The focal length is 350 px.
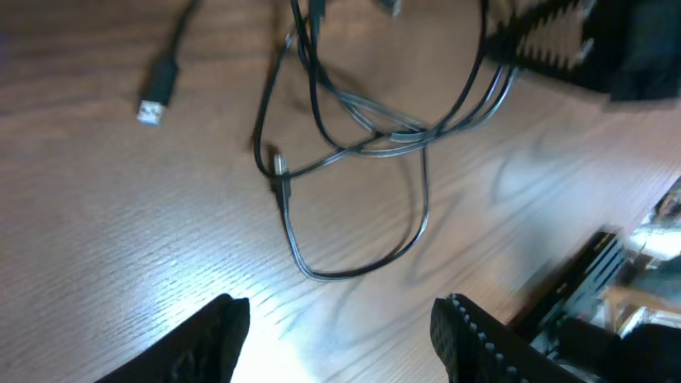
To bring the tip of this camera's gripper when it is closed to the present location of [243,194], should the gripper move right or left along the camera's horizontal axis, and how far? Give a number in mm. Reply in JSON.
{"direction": "left", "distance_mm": 70}

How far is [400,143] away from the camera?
0.313 metres

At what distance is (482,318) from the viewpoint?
0.258 feet

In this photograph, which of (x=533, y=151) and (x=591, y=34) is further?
(x=533, y=151)

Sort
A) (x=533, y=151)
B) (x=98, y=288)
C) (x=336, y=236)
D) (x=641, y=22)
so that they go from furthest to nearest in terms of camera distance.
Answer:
(x=533, y=151), (x=336, y=236), (x=98, y=288), (x=641, y=22)

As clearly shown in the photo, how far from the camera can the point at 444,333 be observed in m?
0.090

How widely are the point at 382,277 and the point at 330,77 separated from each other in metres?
0.180

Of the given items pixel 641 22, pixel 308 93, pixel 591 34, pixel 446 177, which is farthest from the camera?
pixel 446 177

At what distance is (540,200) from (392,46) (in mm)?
284

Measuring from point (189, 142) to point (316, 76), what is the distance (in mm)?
105

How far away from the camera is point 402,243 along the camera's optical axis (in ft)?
1.068

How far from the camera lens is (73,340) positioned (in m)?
0.202

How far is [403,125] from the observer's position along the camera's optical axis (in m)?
0.313

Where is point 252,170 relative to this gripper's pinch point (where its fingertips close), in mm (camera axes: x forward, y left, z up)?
(151, 63, 49)

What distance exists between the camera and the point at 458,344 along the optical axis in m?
0.080

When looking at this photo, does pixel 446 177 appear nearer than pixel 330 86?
No

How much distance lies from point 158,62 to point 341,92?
0.427 feet

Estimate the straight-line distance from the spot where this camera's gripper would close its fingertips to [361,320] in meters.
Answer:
0.230

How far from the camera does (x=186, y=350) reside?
62 millimetres

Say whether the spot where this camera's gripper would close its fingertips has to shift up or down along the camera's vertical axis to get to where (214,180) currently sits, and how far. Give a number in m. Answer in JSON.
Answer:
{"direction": "up", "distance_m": 0.042}

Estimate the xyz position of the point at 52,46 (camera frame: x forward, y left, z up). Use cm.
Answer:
(18.5, 15.7, 7.9)

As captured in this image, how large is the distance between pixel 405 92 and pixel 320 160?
10.5 cm

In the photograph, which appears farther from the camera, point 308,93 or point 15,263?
point 308,93

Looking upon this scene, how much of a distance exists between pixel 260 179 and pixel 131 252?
9.3 centimetres

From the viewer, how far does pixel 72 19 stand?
18.8 centimetres

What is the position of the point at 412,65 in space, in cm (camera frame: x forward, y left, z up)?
(31.1, -6.2, 11.4)

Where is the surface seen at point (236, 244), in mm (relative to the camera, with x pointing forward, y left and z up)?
(246, 76, -37)
